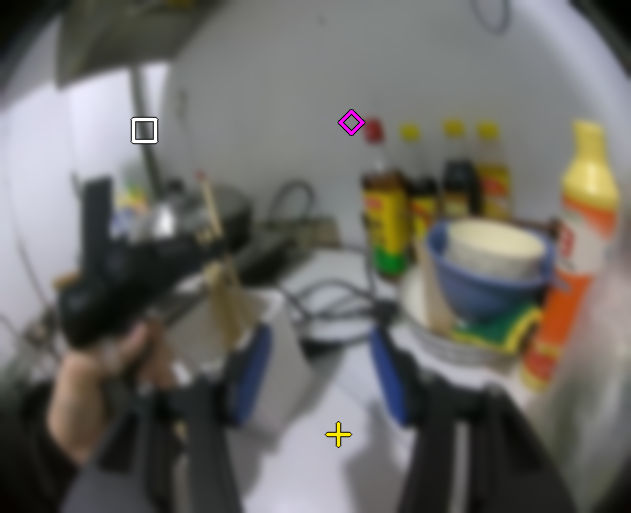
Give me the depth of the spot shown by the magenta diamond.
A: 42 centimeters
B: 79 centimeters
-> A
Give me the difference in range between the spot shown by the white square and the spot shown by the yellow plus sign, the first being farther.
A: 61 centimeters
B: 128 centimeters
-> A
